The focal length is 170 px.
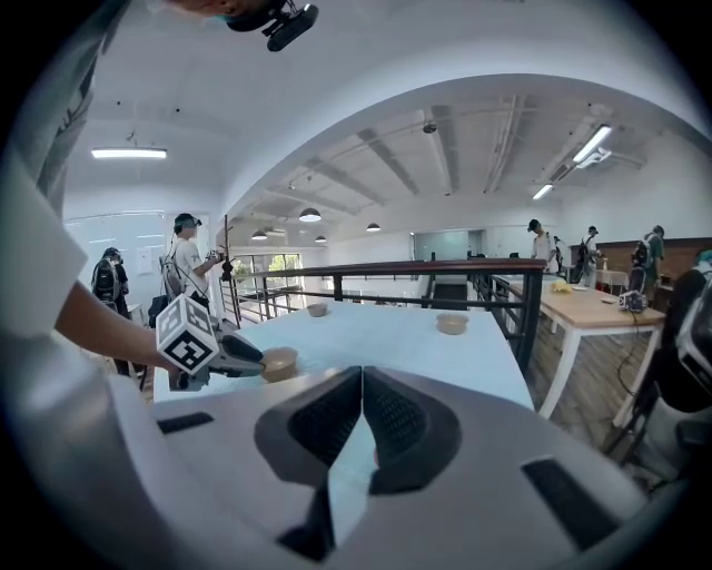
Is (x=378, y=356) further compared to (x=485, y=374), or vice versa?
(x=378, y=356)

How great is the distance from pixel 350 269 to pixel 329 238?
19.265ft

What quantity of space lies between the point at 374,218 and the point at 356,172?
2286mm

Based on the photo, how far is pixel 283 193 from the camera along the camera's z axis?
14.356ft

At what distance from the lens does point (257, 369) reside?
272 mm

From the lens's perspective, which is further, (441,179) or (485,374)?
(441,179)

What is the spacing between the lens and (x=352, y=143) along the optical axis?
3.04 meters

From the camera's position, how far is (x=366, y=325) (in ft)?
2.25

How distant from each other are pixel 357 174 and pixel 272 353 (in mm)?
5334

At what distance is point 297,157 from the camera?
55.52 inches

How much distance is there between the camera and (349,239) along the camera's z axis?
6486 mm

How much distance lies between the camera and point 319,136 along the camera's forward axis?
1.15m

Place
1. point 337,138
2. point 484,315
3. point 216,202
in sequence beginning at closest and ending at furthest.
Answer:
point 484,315 → point 337,138 → point 216,202

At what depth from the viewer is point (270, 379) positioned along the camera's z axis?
1.094ft

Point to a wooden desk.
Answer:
[596, 310]

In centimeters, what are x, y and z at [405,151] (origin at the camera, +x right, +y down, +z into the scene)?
(106.5, -330.5, 351.3)

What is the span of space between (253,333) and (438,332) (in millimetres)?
743

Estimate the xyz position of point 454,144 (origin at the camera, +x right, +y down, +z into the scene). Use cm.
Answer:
(207.3, -317.4, 288.1)
